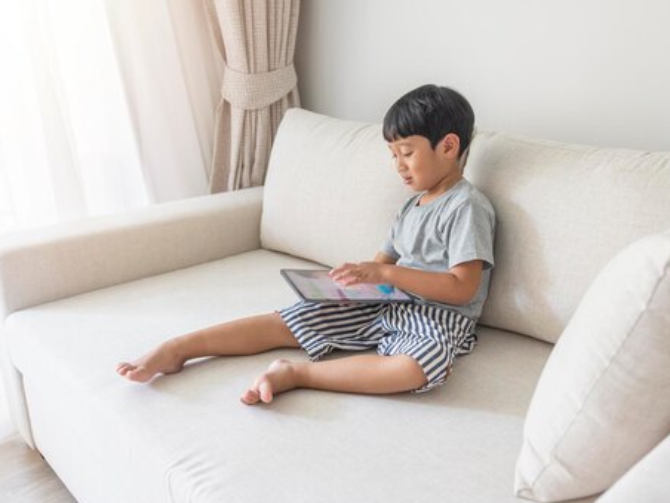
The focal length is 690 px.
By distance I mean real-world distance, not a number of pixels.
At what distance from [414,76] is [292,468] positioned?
1378mm

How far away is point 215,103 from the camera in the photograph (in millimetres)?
2508

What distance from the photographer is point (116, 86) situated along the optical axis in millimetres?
2245

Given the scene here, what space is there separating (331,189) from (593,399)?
45.4 inches

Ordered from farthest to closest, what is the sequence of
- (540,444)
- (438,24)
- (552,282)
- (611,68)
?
(438,24)
(611,68)
(552,282)
(540,444)

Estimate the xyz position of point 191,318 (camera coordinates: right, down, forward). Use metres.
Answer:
(-0.34, 0.16, 1.63)

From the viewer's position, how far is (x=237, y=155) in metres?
2.41

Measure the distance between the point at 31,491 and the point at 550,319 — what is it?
4.41ft

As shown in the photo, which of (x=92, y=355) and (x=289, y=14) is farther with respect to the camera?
(x=289, y=14)

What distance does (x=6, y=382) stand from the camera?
74.3 inches

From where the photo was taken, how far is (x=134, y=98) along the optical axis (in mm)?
2297

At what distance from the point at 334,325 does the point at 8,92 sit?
124 cm

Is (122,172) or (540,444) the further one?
(122,172)

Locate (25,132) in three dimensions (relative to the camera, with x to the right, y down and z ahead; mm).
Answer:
(-911, -349, 2047)

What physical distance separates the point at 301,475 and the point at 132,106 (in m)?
1.63

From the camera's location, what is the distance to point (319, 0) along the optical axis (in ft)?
7.78

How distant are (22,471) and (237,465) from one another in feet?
3.53

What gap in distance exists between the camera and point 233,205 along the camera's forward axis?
213 cm

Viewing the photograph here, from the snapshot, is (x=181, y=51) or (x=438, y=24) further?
(x=181, y=51)

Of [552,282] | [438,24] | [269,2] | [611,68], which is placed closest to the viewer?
[552,282]

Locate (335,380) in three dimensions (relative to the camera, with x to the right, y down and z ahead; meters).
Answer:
(0.00, 0.24, 1.27)

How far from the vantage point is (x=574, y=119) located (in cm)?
172

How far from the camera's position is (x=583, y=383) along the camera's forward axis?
0.82m
